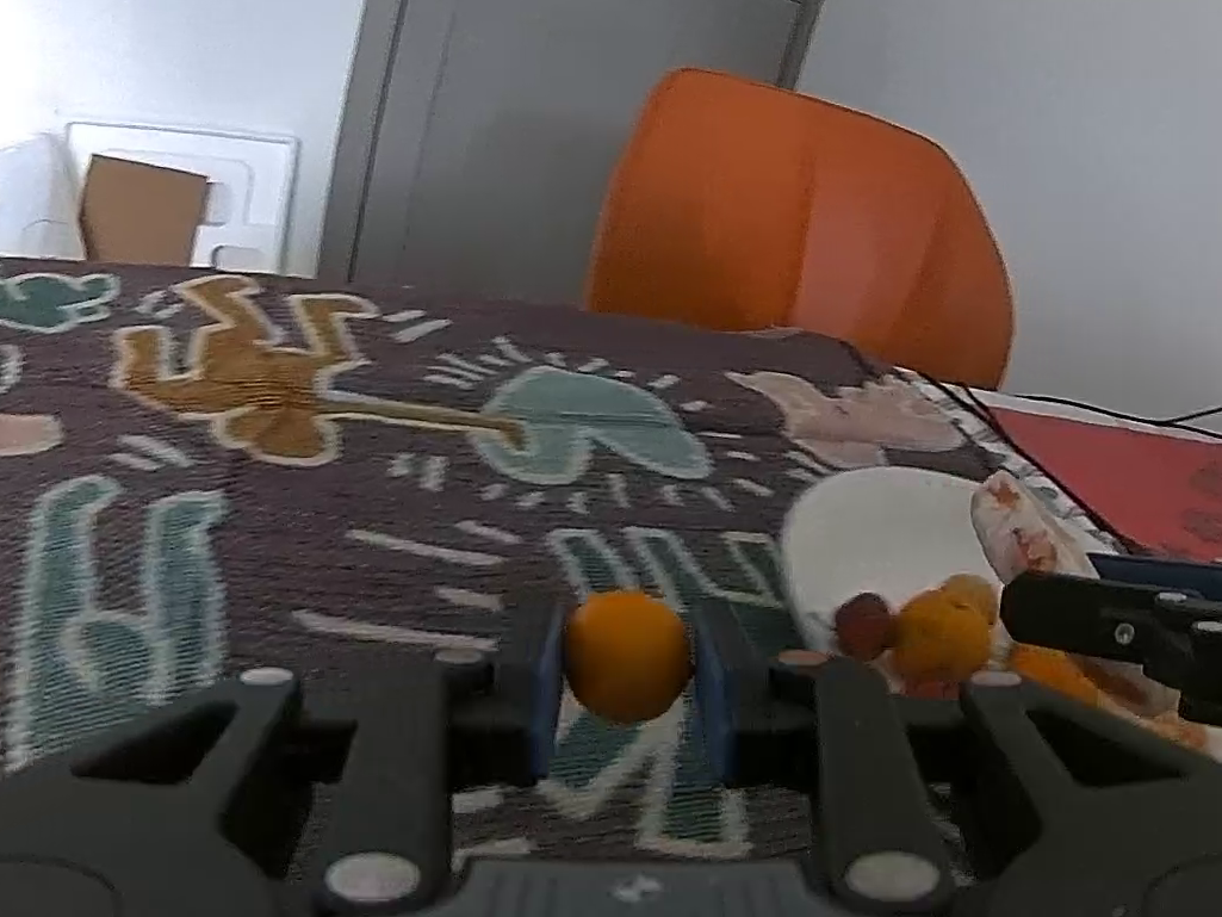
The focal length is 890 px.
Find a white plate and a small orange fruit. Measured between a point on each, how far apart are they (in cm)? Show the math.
White plate: at (873, 531), depth ~ 35.4 cm
Small orange fruit: at (628, 652), depth ~ 12.6 cm
Offset in the image plane ~ 10.0 cm
Depth offset = 35.4 - 12.6 = 22.8 cm
Distance = sqrt(offset in the image plane**2 + depth offset**2) = sqrt(10.0**2 + 22.8**2) = 24.9 cm
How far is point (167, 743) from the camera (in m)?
0.077
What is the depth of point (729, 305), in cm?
82.7
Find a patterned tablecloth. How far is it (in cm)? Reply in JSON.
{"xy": [50, 471], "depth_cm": 27.4}
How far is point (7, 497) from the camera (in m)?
0.254
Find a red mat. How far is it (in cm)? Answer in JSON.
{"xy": [1147, 471], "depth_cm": 62.0}
